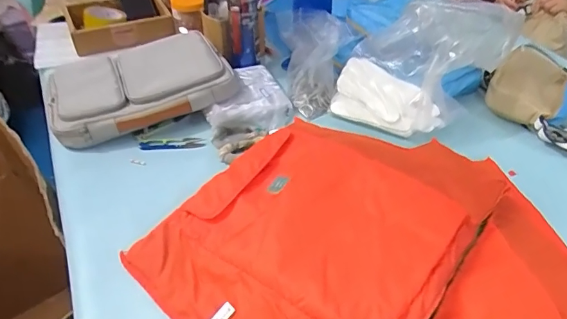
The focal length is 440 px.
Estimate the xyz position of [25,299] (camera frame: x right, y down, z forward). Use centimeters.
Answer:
(-66.5, 36.1, 118.3)

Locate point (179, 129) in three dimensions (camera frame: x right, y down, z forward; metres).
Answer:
(-0.192, -0.056, 0.822)

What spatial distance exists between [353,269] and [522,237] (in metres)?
0.261

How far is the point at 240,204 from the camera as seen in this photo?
0.648m

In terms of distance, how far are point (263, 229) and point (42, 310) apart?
2.988 feet

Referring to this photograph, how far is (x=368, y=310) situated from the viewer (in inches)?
19.68

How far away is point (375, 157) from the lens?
673 mm

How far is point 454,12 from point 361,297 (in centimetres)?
56.8

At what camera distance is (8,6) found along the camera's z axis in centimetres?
146.9

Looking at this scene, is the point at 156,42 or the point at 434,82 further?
the point at 156,42

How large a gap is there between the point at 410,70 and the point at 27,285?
1.083 m

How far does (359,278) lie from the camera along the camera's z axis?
0.523 m

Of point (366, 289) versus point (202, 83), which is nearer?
point (366, 289)

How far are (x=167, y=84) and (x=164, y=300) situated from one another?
0.385m

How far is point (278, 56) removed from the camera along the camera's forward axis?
105.4 centimetres

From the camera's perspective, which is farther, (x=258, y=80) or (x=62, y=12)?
(x=62, y=12)

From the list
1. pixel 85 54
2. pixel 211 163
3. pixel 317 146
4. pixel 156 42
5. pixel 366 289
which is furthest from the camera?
pixel 85 54

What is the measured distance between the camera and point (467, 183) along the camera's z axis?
2.116ft

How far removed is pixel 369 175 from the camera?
64.3 centimetres

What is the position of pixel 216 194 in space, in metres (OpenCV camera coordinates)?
(-0.097, 0.051, 0.652)

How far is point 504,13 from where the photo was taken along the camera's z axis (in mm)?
819

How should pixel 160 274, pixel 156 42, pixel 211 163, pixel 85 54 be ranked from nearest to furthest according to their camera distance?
pixel 160 274, pixel 211 163, pixel 156 42, pixel 85 54

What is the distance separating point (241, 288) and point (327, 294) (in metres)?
0.114
